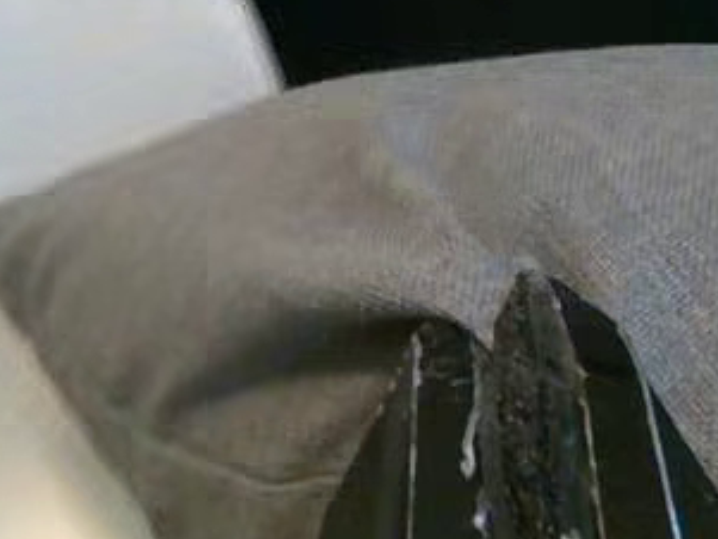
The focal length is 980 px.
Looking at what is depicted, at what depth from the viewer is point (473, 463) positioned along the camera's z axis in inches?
3.32

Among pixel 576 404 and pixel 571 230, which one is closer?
pixel 576 404

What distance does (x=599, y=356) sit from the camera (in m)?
0.091

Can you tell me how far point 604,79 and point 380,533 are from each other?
0.365 feet

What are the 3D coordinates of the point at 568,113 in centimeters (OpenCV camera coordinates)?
(3.4, -2.5, 15.3)

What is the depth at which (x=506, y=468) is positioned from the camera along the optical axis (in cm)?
8.4

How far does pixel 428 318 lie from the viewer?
0.111 m

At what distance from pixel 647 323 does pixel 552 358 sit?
0.088 ft

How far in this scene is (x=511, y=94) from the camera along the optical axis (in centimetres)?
16.2

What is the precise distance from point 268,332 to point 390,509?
60 mm

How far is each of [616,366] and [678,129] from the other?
71mm

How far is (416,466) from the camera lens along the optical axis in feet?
0.274

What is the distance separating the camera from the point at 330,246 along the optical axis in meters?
0.133

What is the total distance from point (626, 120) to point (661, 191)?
0.021 m

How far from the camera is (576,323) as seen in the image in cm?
9.7

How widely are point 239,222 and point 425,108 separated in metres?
0.036

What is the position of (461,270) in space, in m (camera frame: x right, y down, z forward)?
(0.012, 0.000, 0.116)

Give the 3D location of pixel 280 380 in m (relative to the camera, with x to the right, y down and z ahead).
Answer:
(-0.011, 0.015, 0.140)

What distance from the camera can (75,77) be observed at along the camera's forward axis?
1.609 ft
